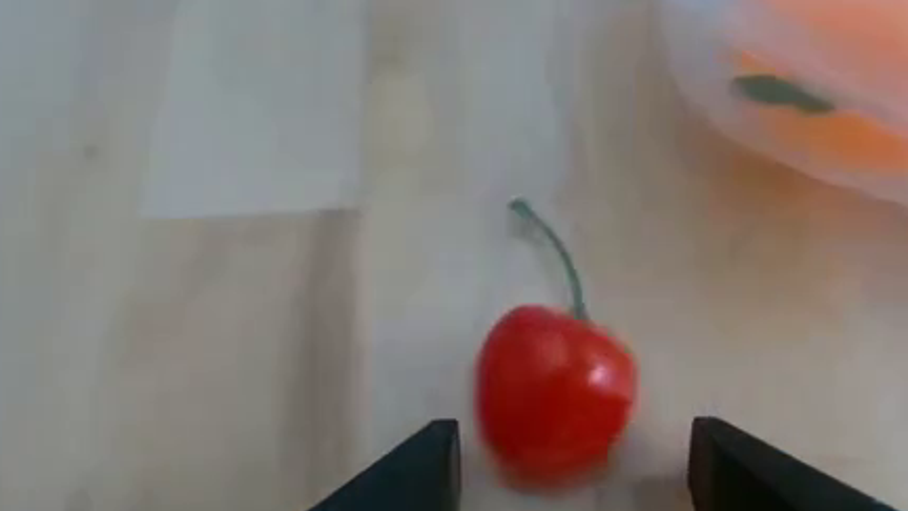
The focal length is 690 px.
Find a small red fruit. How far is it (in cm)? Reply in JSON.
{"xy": [555, 377], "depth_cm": 10.8}
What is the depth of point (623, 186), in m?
0.138
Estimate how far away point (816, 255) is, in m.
0.132
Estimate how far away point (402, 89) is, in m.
0.148
